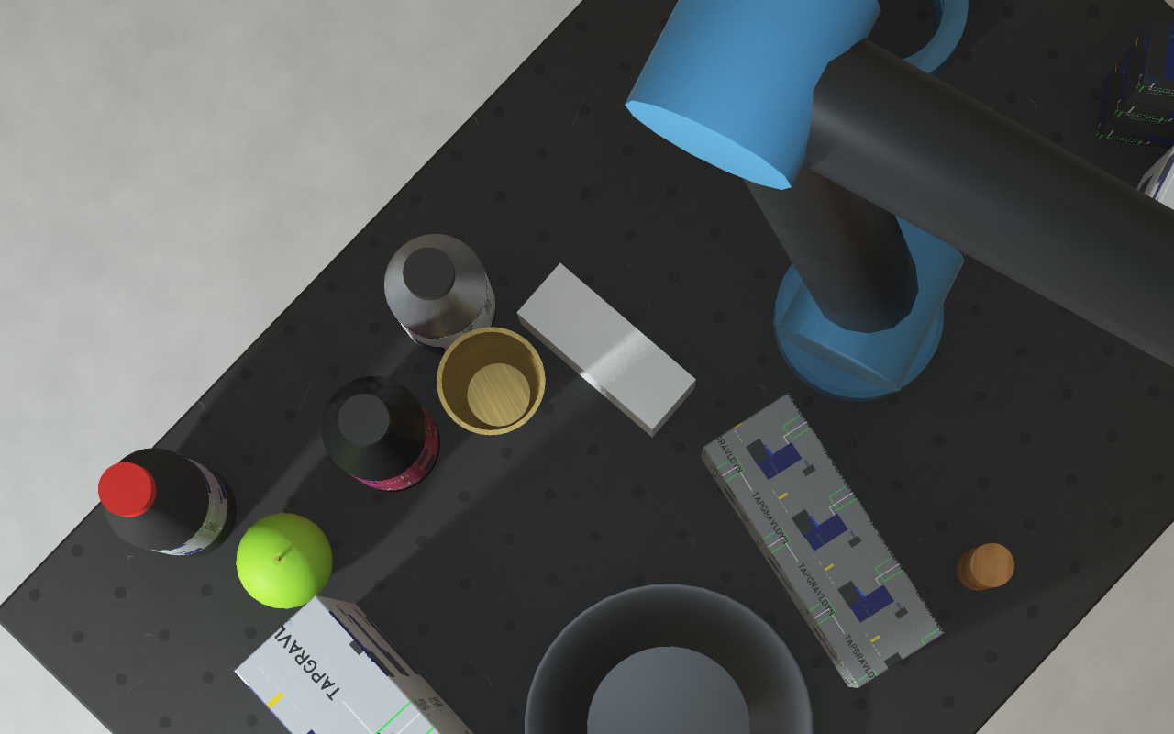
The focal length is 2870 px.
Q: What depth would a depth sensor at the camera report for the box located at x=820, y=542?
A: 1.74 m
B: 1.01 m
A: A: 1.74 m
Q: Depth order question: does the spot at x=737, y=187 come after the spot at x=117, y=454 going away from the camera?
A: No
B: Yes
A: A: No
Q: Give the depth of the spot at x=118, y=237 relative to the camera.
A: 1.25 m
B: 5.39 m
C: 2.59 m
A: C: 2.59 m
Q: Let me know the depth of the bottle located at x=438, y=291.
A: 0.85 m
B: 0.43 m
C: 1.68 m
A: C: 1.68 m
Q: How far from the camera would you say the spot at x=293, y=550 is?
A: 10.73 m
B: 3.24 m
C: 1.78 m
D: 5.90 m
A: C: 1.78 m
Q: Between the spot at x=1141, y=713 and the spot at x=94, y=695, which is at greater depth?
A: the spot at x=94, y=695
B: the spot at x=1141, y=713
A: B: the spot at x=1141, y=713
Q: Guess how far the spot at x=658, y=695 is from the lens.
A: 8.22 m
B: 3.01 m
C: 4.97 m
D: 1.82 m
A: D: 1.82 m
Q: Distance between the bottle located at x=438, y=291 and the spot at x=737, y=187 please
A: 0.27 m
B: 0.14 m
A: A: 0.27 m
